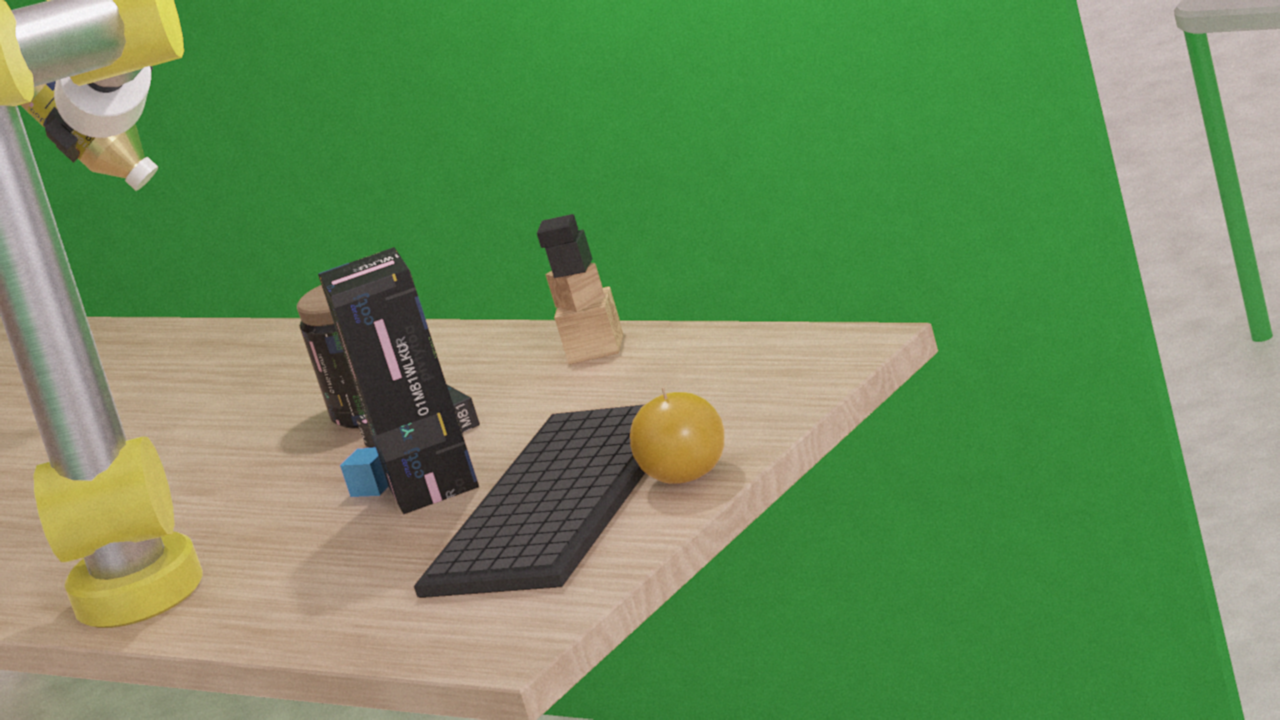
Along the viewing direction, how far away is the block at pixel x=557, y=231? 9.8 feet
Estimate how far the block at pixel x=557, y=231 lies from the surface at x=569, y=288 in the physical scene. 0.2 feet
Range to the surface at x=750, y=299? 11.2 feet
Going by depth from the camera, is the surface at x=778, y=652 the nearer one relative to the surface at x=533, y=527? No
